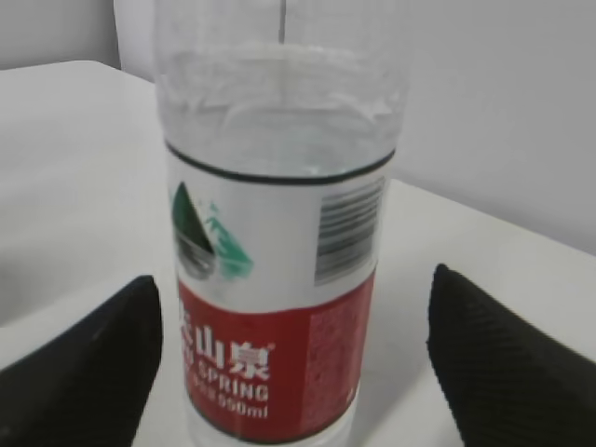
| point (366, 398) compared to point (539, 358), nearer | Point (539, 358) |
| distance camera to point (505, 125) | 350mm |
| depth of point (319, 383) | 138mm |
| far object point (406, 141) vs point (131, 256) | Point (406, 141) |
